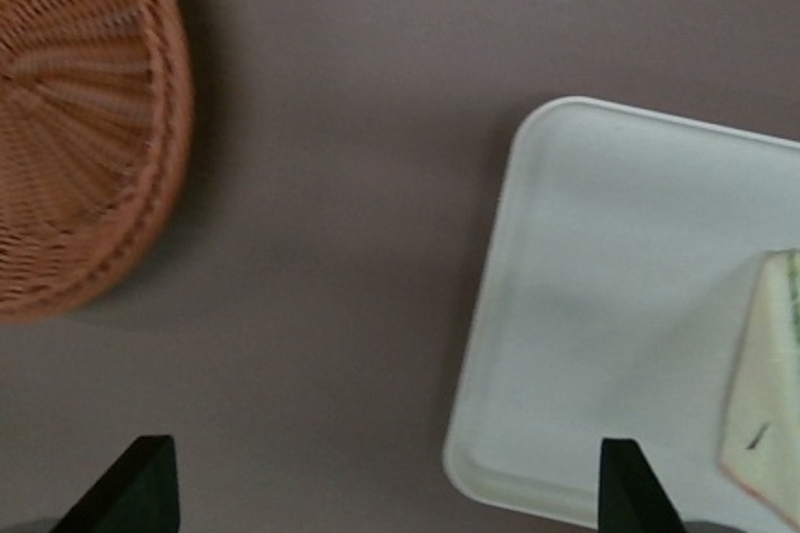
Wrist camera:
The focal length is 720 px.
fingertip-to-round reddish-brown basket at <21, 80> displacement ... Left 231 millimetres, then up 87 millimetres, then forward 266 millimetres.
side shift to align with the tray at <637, 223> ... Right 121 millimetres.
range to the tray at <637, 223> ... 406 millimetres.
